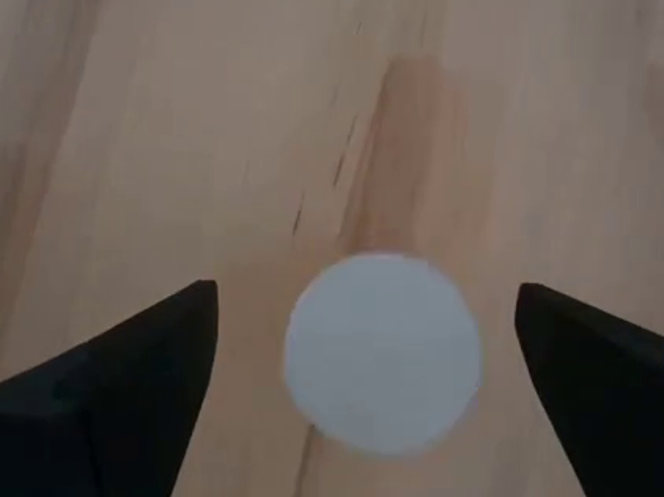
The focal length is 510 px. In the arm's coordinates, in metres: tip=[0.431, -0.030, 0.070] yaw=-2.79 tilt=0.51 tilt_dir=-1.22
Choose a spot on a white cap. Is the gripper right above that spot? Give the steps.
White cap: at (384, 351)
Going straight down, the gripper lands at: (377, 310)
Error right in the image ≈ 0.000 m
Error up in the image ≈ -0.009 m
Image right, in the arm's axes = (cos(yaw), sin(yaw)) = (cos(-2.79), sin(-2.79)) = (-0.939, -0.344)
Image up, in the arm's axes = (-sin(yaw), cos(yaw)) = (0.344, -0.939)
Move = error right × image right + error up × image up = 0.000 × (-0.939, -0.344) + (-0.009) × (0.344, -0.939) = (-0.003, 0.008) m
Target = tip + move = (0.431, -0.030) + (-0.003, 0.008) = (0.428, -0.022) m
Distance to move = √((-0.003)² + 0.008²) = 0.009 m
Lined up (within 0.02 m)? 0.009 < 0.02, so yes
